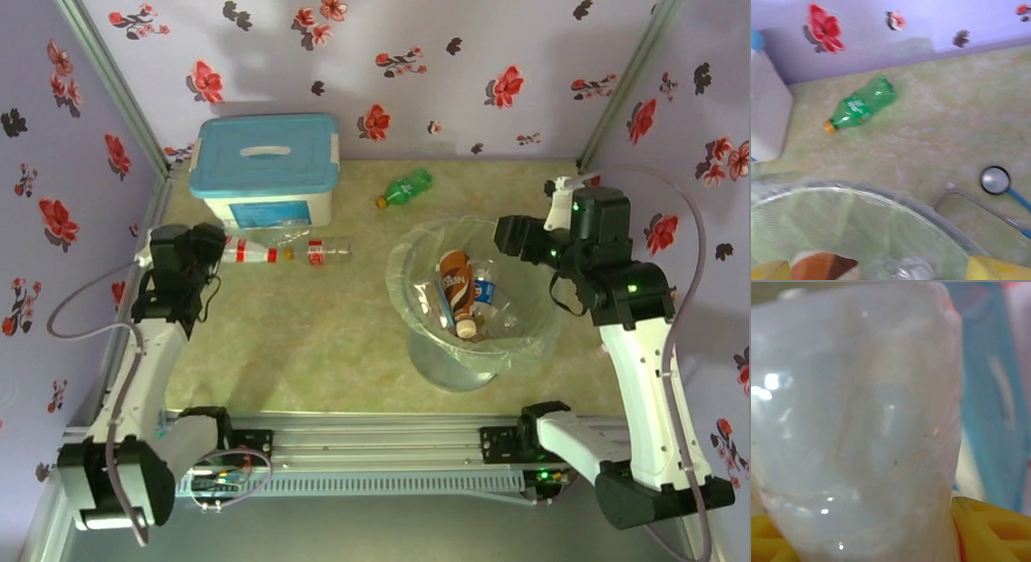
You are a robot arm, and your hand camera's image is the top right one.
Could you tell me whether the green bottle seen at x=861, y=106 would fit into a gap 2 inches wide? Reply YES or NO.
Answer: NO
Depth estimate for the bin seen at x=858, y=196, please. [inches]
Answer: 6.9 inches
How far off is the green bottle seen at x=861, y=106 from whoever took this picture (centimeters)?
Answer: 52.3 centimeters
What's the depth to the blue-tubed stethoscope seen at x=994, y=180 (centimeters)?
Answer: 41.2 centimeters
